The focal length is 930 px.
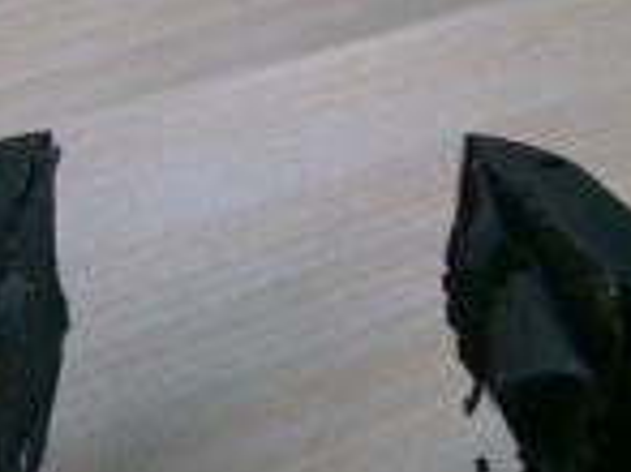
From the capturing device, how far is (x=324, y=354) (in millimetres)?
149

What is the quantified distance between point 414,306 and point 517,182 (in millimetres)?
65

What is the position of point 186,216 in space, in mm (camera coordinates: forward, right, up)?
(154, -22, 3)

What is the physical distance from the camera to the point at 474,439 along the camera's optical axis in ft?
0.491

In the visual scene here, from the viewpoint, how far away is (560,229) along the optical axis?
0.088 metres

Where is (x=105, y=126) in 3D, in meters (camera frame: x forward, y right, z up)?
(0.158, -0.037, 0.019)

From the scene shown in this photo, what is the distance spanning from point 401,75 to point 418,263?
0.139 ft

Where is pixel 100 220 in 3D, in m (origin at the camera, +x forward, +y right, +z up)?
(0.148, -0.035, 0.002)

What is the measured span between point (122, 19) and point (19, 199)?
0.097 meters

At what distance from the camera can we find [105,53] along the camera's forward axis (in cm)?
16.6

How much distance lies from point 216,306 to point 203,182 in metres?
0.023

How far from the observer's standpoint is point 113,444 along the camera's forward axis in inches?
5.18

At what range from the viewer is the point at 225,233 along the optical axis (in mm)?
154

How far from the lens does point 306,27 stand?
0.184 metres

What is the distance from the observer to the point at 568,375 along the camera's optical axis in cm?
8.2

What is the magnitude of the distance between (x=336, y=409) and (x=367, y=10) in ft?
0.283

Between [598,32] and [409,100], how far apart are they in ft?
0.176

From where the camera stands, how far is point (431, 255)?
0.165 meters
